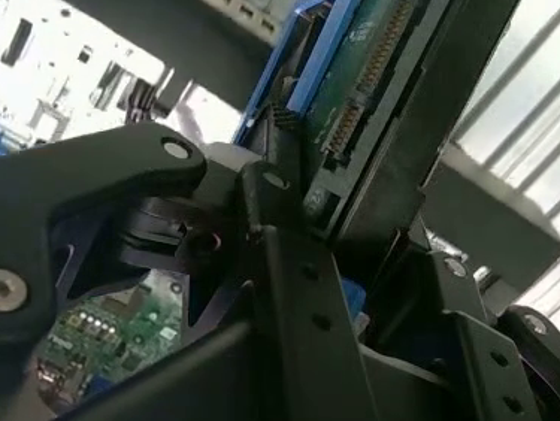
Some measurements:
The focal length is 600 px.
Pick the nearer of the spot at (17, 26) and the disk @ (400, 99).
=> disk @ (400, 99)
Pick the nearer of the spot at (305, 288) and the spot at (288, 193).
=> spot at (305, 288)
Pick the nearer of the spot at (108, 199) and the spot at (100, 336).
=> spot at (108, 199)
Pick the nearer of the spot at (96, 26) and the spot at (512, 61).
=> spot at (96, 26)
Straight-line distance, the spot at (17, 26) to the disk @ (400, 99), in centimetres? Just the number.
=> 22.3
